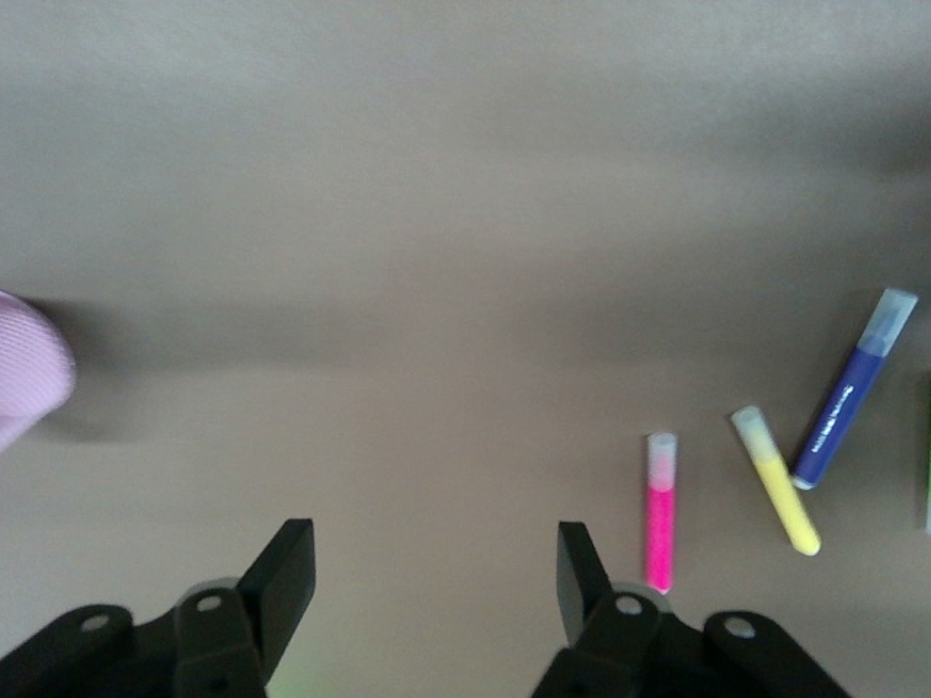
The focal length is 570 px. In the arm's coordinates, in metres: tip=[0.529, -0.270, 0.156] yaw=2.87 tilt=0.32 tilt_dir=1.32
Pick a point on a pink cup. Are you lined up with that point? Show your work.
Pink cup: at (22, 365)
Where the gripper would land: (448, 349)
Error right in the image ≈ -0.214 m
Error up in the image ≈ 0.010 m (as if seen from straight overhead; perspective puts the point's pixel below the landing spot)
Image right, in the arm's axes = (cos(yaw), sin(yaw)) = (cos(2.87), sin(2.87)) = (-0.963, 0.268)
Image up, in the arm's axes = (-sin(yaw), cos(yaw)) = (-0.268, -0.963)
Move = error right · image right + error up · image up = -0.214 · (-0.963, 0.268) + 0.010 · (-0.268, -0.963) = (0.203, -0.067) m
Goal = tip + move = (0.529, -0.270) + (0.203, -0.067) = (0.732, -0.337) m
Distance to move = √(0.203² + (-0.067)²) = 0.214 m
Lined up (within 0.02 m)? 0.214 ≥ 0.02, so no
